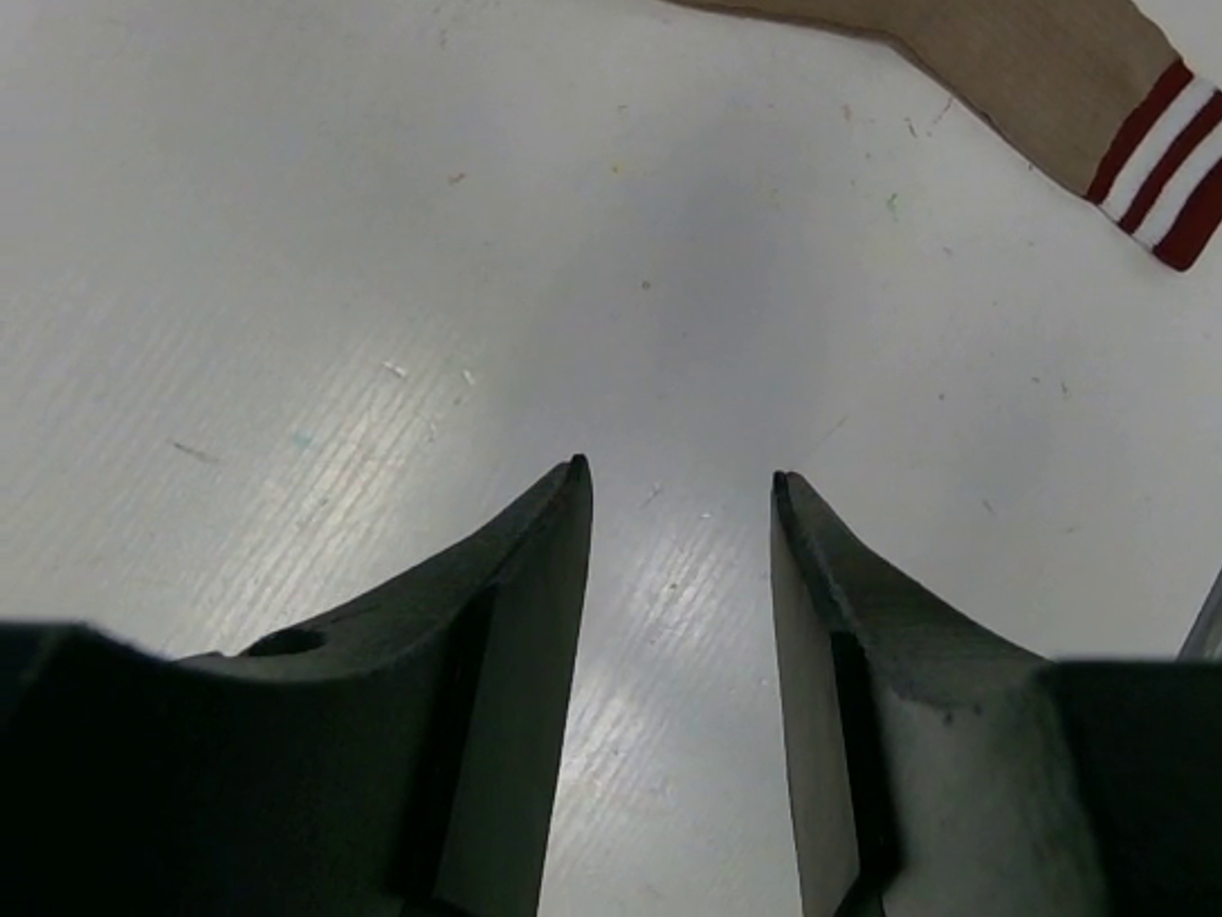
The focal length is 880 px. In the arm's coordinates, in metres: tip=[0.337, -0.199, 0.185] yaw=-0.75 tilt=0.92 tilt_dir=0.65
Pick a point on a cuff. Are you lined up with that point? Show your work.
Cuff: at (1180, 158)
Going straight down, the gripper lands at: (595, 439)
Offset right in the picture ≈ 0.239 m
Offset up in the picture ≈ 0.119 m
Picture right, in the arm's axes = (cos(yaw), sin(yaw)) = (cos(-0.75), sin(-0.75)) = (0.732, -0.682)
Picture up, in the arm's axes = (-sin(yaw), cos(yaw)) = (0.682, 0.732)
Move = offset right × picture right + offset up × picture up = 0.239 × (0.732, -0.682) + 0.119 × (0.682, 0.732) = (0.256, -0.076) m
Target = tip + move = (0.337, -0.199) + (0.256, -0.076) = (0.593, -0.275) m
Length of the move = √(0.256² + (-0.076)²) = 0.267 m
Lined up (within 0.02 m)? 0.267 ≥ 0.02, so no
